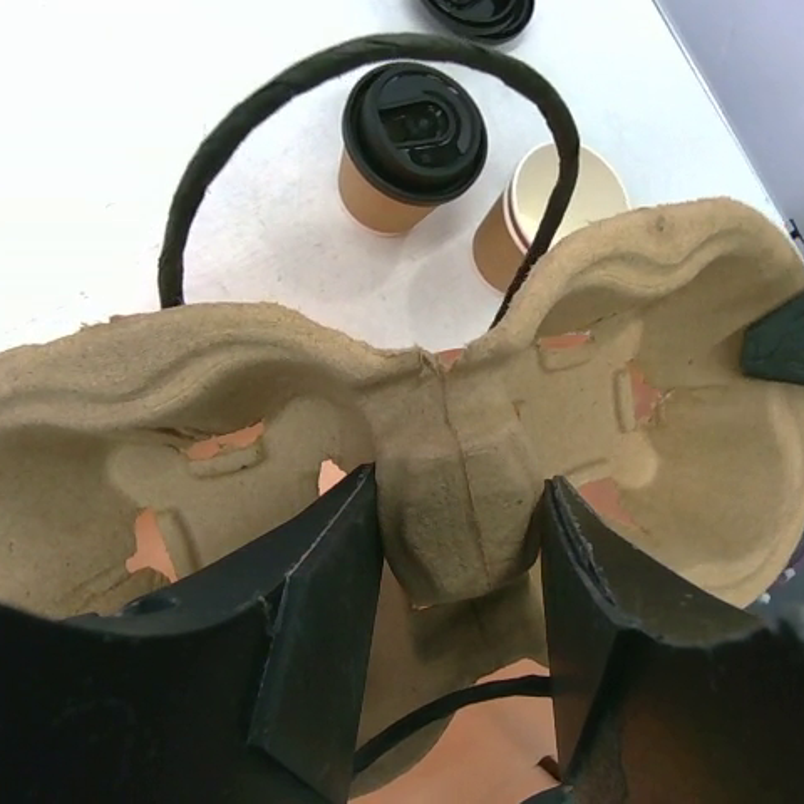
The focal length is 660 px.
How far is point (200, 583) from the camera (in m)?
0.083
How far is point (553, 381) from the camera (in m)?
0.184
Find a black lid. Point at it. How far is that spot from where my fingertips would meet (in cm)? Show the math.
Where the fingertips would meet: pixel (461, 485), depth ≈ 14.9 cm
Black lid: pixel (414, 134), depth ≈ 38.1 cm
Forward = object depth − fingertip depth = 38.1 − 14.9 = 23.2 cm
Right of the fingertips ≈ -3.5 cm
Down from the fingertips ≈ -17.7 cm
Total distance = √(forward² + right² + down²) = √(23.2² + (-3.5)² + (-17.7)²) = 29.4 cm
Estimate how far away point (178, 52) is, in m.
0.431
